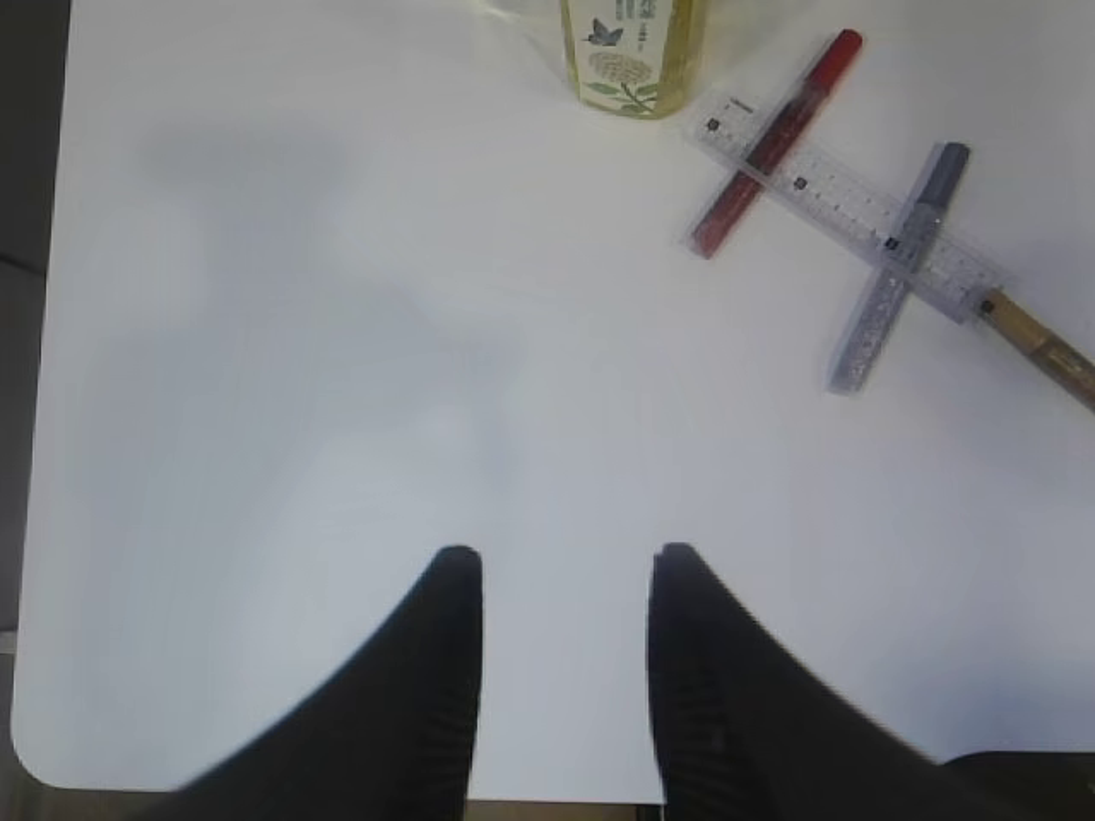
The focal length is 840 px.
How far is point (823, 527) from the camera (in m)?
0.386
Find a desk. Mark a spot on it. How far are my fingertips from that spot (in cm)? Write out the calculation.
Where the fingertips would meet: pixel (564, 603), depth ≈ 12.0 cm
Desk: pixel (310, 430), depth ≈ 41.2 cm
Ahead = object depth − fingertip depth = 41.2 − 12.0 = 29.2 cm
Right of the fingertips ≈ -11.8 cm
Down from the fingertips ≈ -0.8 cm
Distance = √(ahead² + right² + down²) = √(29.2² + (-11.8)² + (-0.8)²) = 31.5 cm
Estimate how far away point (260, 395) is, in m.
0.416
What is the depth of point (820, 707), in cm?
7.8
